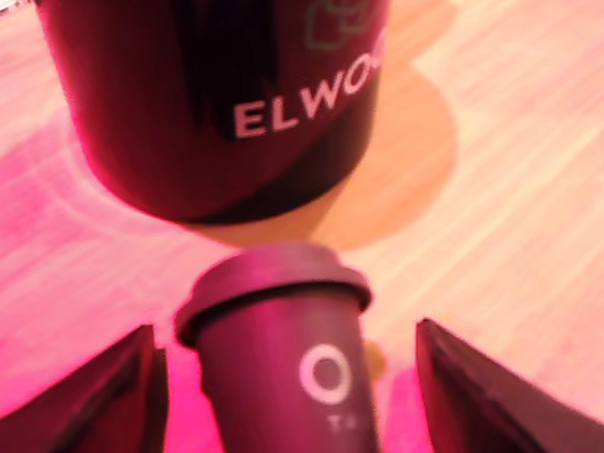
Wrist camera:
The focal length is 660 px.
From the lens, the point at (46, 201) is about 6.3 in away.
From the lens, the capsule near (289, 403) is about 3.9 in away.
From the lens, the point at (378, 194) is about 6.5 in away.
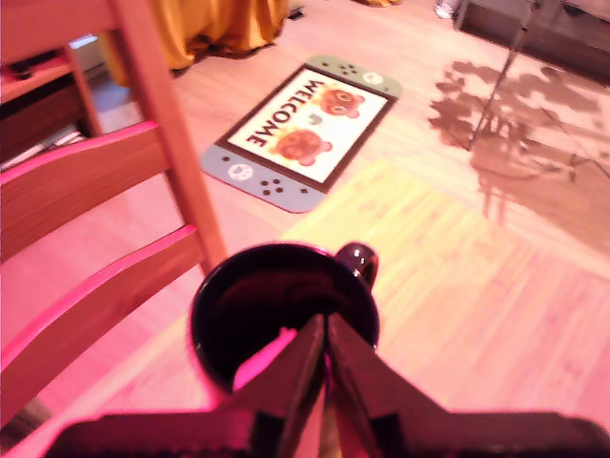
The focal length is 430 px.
From the lens, the welcome mat near (299, 125) is about 63.5 in away.
From the lens, the point at (581, 117) is about 69.7 in away.
From the lens, the point at (40, 59) is about 39.5 in away.
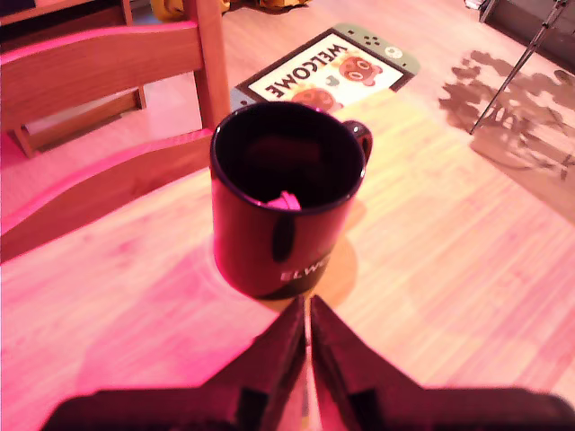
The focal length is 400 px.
From the lens, the mug near (287, 197) is about 10.6 in away.
From the lens, the welcome mat near (327, 68) is about 66.5 in away.
From the lens, the point at (413, 30) is about 79.5 in away.
